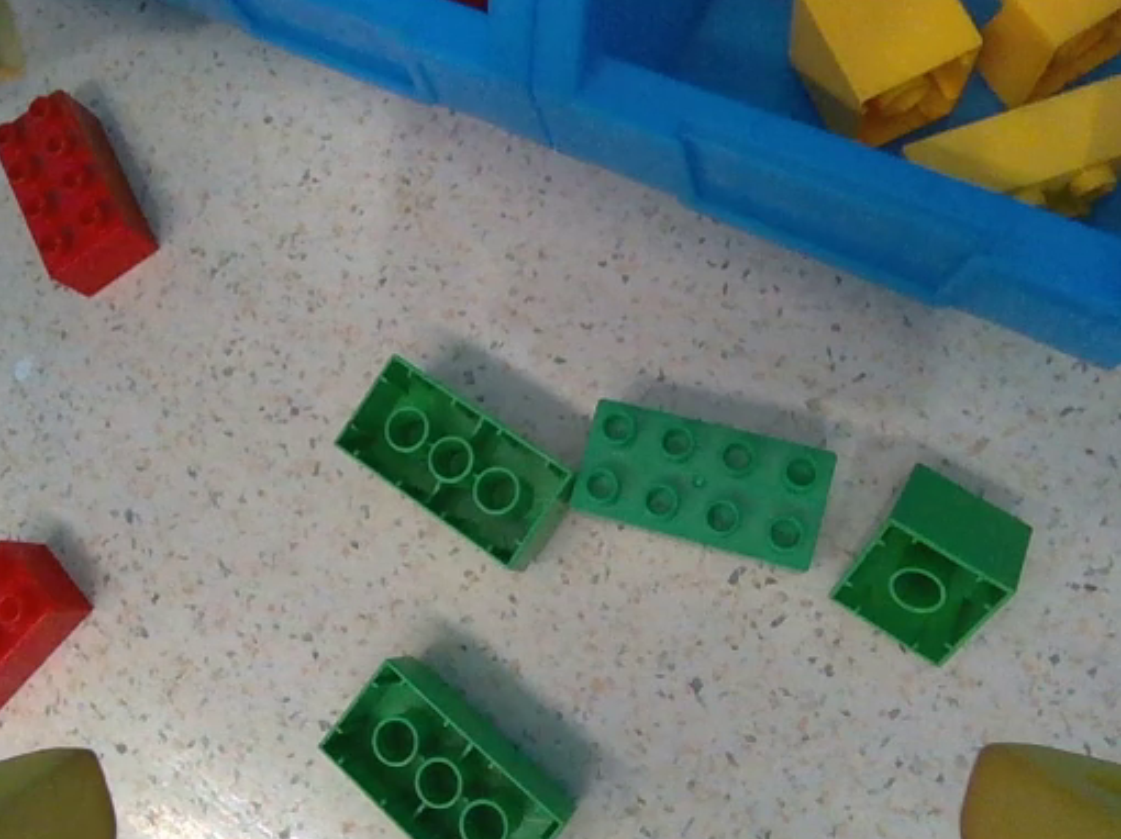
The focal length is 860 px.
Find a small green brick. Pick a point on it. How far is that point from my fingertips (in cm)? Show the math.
Where the fingertips would meet: at (534, 791), depth ≈ 9.3 cm
Small green brick: at (706, 484), depth ≈ 22.4 cm
Ahead = object depth - fingertip depth = 22.4 - 9.3 = 13.1 cm
Right of the fingertips ≈ 4.7 cm
Down from the fingertips ≈ -3.1 cm
Straight-line distance = sqrt(ahead^2 + right^2 + down^2) = sqrt(13.1^2 + 4.7^2 + (-3.1)^2) = 14.3 cm
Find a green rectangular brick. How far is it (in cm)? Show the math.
Position in the image: (478, 804)
Edge pixels: (400, 829), (494, 727)
Span in the image = sqrt((494 - 400)^2 + (829 - 727)^2) = 139 px
Physical span ≈ 3.6 cm
Depth = focal length * physical span / span in the image = 860 * 3.6 / 139 = 22.3 cm
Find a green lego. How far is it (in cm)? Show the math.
Position in the image: (941, 567)
Edge pixels: (894, 636), (984, 500)
Span in the image = sqrt((984 - 894)^2 + (636 - 500)^2) = 163 px
Physical span ≈ 4.0 cm
Depth = focal length * physical span / span in the image = 860 * 4.0 / 163 = 21.1 cm
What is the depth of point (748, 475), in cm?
22.2
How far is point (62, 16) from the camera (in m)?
0.326
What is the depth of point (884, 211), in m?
0.190
